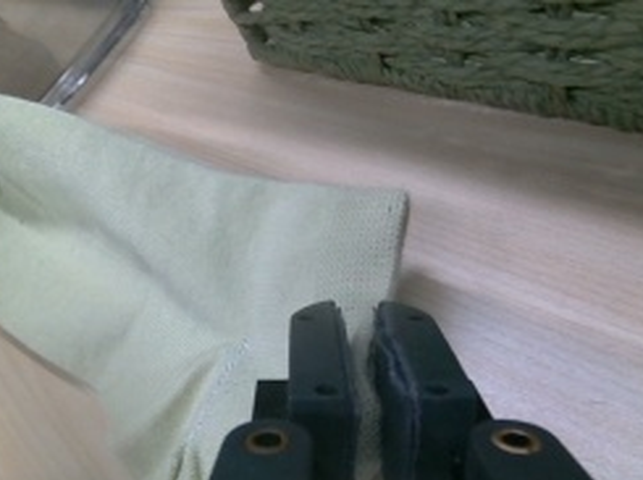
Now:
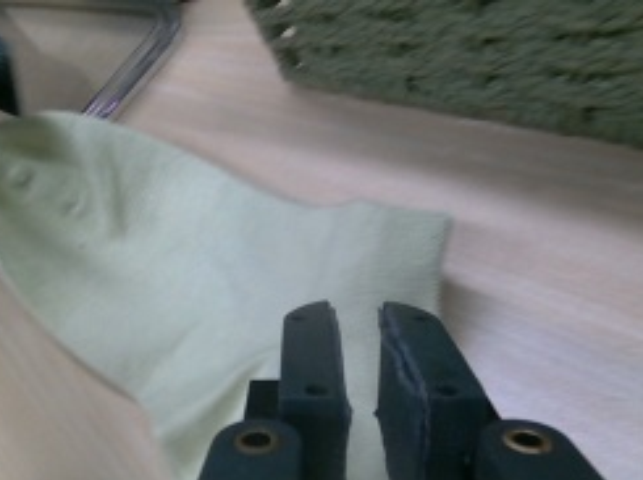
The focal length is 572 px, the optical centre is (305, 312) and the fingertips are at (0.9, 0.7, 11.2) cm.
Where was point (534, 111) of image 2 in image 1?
[513, 90]
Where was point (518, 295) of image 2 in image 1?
[494, 289]
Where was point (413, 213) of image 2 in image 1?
[368, 192]
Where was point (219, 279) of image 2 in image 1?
[173, 269]
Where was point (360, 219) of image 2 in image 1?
[314, 200]
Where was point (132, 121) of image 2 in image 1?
[98, 102]
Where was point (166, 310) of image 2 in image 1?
[122, 304]
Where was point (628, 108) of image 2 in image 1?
[613, 87]
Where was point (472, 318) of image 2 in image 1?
[443, 314]
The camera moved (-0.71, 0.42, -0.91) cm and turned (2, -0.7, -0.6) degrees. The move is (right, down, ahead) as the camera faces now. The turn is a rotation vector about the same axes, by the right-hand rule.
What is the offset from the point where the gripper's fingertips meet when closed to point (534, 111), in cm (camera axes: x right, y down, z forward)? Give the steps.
Same point in image 1: (513, 90)
Lens distortion: small
Without the rotation = (513, 90) rotated by (-2, 0.7, 0.6) degrees = (520, 114)
Disparity in x = 520 - 534 = -14 px
Pixels from centre = 520 - 305 = 215 px
Depth = (focal length * move right - pixels from centre * move ahead) / disparity = (572 * (-0.71) - 215 * (-0.91)) / (-14) = (-406.12 - (-195.65)) / (-14) = -210.47 / (-14) = 15.0 cm
Right of the camera = (x - centre x) * depth / focal length = (534 - 305) * 15.0 / 572 = 6.0 cm
Down from the camera = (y - centre y) * depth / focal length = (111 - 312) * 15.0 / 572 = -5.3 cm
From the fingertips = (right, down, depth) - fingertips = (6.0, -5.3, 15.0) - (0.9, 0.7, 11.2) = (5.1, -6.0, 3.8) cm
Between the fingers? no
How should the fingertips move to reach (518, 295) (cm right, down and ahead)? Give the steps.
Same point in image 1: (494, 289)
Lens distortion: small
Without the rotation = (494, 289) rotated by (-2, 0.7, 0.6) degrees = (502, 311)
Disparity in x = 502 - 518 = -16 px
Pixels from centre = 502 - 305 = 197 px
Depth = (focal length * move right - pixels from centre * move ahead) / disparity = (572 * (-0.71) - 197 * (-0.91)) / (-16) = (-406.12 - (-179.27)) / (-16) = -226.85 / (-16) = 14.2 cm
Right of the camera = (x - centre x) * depth / focal length = (518 - 305) * 14.2 / 572 = 5.3 cm
Down from the camera = (y - centre y) * depth / focal length = (295 - 312) * 14.2 / 572 = -0.4 cm
From the fingertips = (right, down, depth) - fingertips = (5.3, -0.4, 14.2) - (0.9, 0.7, 11.2) = (4.4, -1.1, 3.0) cm
Between the fingers? no
